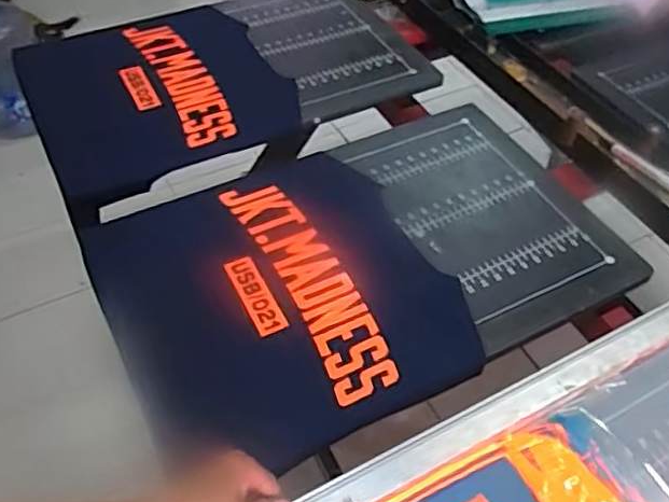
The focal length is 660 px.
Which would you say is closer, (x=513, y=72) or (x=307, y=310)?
(x=307, y=310)

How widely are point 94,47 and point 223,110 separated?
0.936 feet

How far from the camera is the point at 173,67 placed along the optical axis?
107.9 cm

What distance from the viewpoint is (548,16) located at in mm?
1120

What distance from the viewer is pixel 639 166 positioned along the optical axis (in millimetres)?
885

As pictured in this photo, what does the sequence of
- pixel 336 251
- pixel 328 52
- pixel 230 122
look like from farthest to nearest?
pixel 328 52 > pixel 230 122 > pixel 336 251

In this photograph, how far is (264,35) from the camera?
3.714 feet

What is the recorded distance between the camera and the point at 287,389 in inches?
26.43

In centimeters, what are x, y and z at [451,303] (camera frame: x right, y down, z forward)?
(13.5, 6.0, 74.5)

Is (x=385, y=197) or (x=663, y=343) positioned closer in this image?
(x=663, y=343)

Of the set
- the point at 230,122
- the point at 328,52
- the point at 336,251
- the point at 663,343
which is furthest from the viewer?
the point at 328,52

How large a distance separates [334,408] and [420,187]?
1.140 feet

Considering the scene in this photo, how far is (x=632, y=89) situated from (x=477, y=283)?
0.489m

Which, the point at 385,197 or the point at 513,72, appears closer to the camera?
the point at 385,197

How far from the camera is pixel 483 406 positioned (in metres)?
0.630

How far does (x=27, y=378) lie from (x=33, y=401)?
0.197ft

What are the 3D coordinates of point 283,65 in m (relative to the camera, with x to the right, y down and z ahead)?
(-0.081, -0.302, 1.082)

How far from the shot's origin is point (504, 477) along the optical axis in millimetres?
604

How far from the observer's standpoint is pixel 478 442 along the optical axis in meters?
0.606

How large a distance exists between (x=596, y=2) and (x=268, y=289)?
0.833 meters

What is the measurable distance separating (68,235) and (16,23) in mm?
620

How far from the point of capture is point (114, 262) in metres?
0.792

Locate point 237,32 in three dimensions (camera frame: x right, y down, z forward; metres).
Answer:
(-0.159, -0.362, 1.110)
